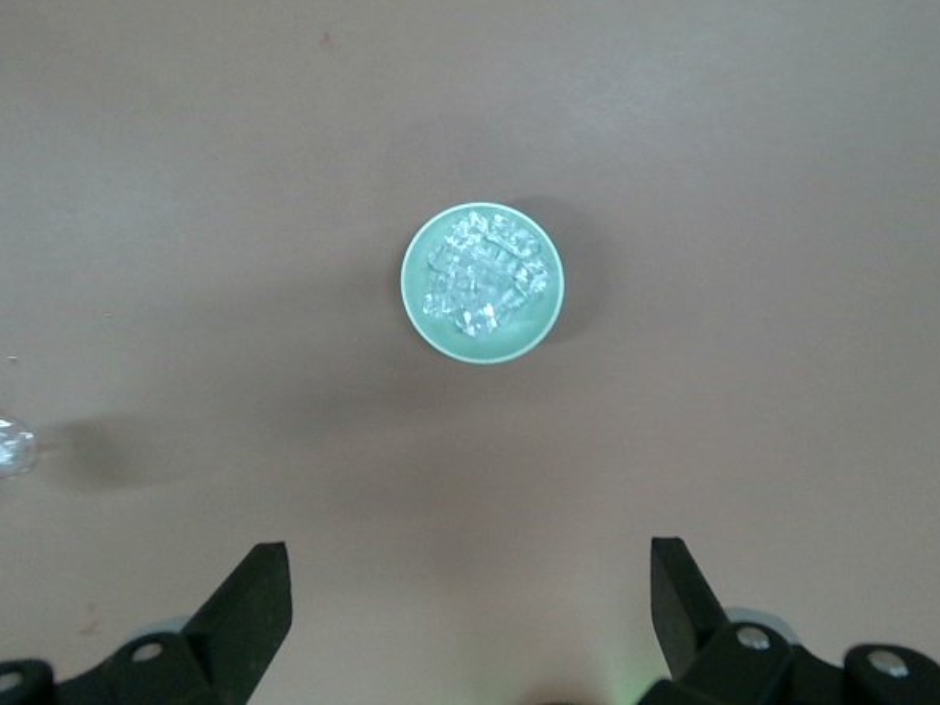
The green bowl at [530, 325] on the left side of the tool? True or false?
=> false
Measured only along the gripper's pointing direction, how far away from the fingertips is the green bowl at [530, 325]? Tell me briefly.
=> Around 36.0 cm to go.
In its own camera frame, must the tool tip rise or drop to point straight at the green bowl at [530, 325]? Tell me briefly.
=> Up, in the camera frame.
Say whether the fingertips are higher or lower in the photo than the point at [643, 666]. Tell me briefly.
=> The fingertips are higher in the photo.
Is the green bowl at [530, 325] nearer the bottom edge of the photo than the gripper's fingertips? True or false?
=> False.
